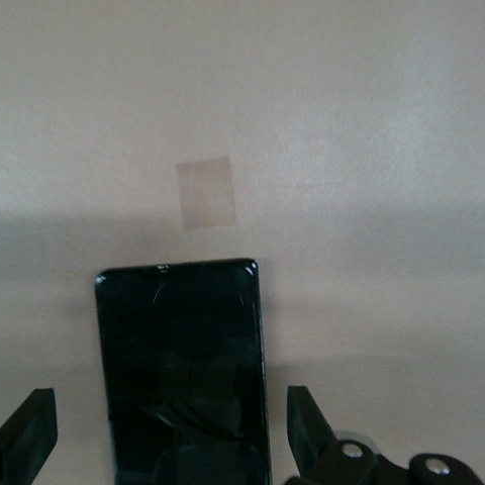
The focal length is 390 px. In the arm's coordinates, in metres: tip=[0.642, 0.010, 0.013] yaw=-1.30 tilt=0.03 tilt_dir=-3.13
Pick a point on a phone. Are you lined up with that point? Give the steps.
Phone: pixel (180, 325)
Where the gripper would land: (175, 384)
Offset right in the picture: about 0.003 m
Offset up in the picture: about 0.026 m
Picture right, in the arm's axes = (cos(yaw), sin(yaw)) = (cos(-1.30), sin(-1.30)) = (0.267, -0.964)
Picture up, in the arm's axes = (-sin(yaw), cos(yaw)) = (0.964, 0.267)
Move = offset right * picture right + offset up * picture up = 0.003 * (0.267, -0.964) + 0.026 * (0.964, 0.267) = (0.026, 0.004) m
New position = tip + move = (0.642, 0.010) + (0.026, 0.004) = (0.668, 0.014) m
Length of the move = sqrt(0.026^2 + 0.004^2) = 0.026 m
Lined up (within 0.02 m)? 0.026 >= 0.02, so no
